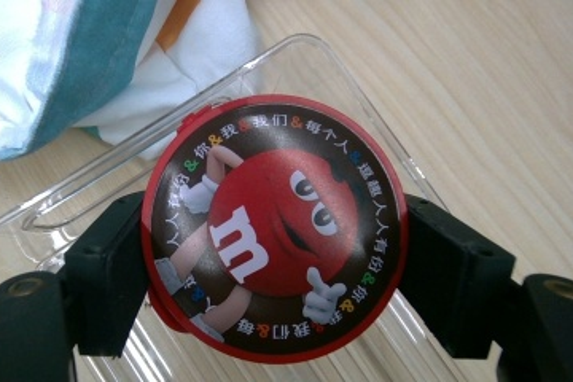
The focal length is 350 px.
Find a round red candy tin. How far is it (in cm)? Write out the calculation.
Pixel: (272, 222)
Opposite edges: (274, 96), (274, 362)
Span in pixels = 362 - 96 = 266 px
Physical span ~ 6.0 cm
Depth = focal length * physical span / span in pixels = 350 * 6.0 / 266 = 7.9 cm
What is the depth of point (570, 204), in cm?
20.2
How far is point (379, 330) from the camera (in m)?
0.18
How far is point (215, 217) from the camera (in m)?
0.08
